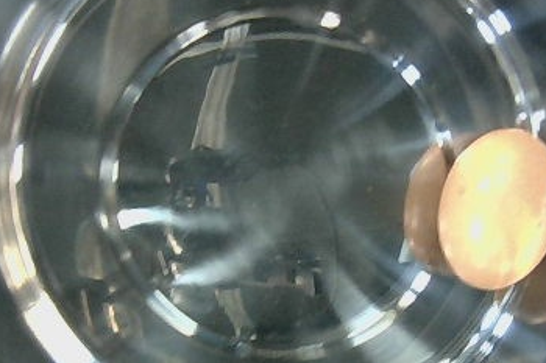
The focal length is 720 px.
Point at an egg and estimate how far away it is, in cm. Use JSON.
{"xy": [499, 198], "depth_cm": 24.0}
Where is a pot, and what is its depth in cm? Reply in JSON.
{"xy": [119, 144], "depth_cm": 26.8}
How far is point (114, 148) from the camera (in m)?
0.268
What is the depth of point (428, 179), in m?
0.285
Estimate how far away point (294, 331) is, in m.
0.291
